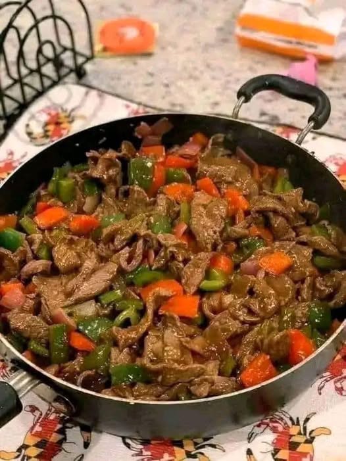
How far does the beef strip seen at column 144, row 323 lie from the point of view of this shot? Around 78.5 cm
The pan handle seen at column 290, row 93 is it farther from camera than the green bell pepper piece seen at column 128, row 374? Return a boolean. True
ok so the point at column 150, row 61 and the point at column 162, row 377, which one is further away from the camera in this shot The point at column 150, row 61
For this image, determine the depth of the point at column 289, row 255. Around 83.5 cm
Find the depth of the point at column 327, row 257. Around 84.5 cm
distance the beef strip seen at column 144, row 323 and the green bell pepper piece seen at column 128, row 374 Around 5.0 cm
